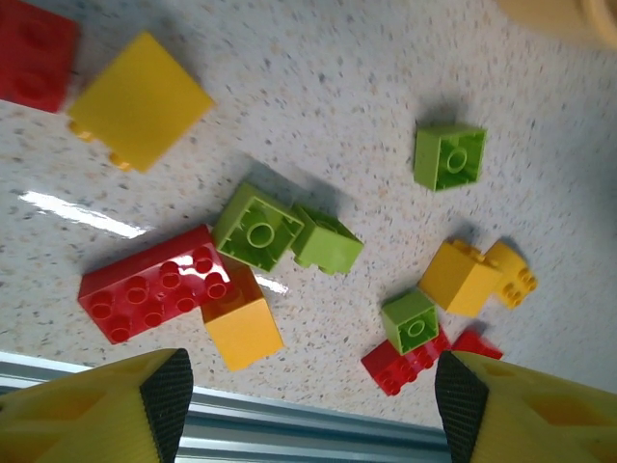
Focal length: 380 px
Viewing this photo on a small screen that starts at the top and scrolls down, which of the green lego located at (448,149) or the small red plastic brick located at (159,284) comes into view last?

the small red plastic brick

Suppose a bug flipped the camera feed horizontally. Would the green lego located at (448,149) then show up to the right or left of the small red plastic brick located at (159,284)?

left

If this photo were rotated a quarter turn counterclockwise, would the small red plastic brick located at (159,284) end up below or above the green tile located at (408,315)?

below

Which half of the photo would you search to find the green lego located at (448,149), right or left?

right

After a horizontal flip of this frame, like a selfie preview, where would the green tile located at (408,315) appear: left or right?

left

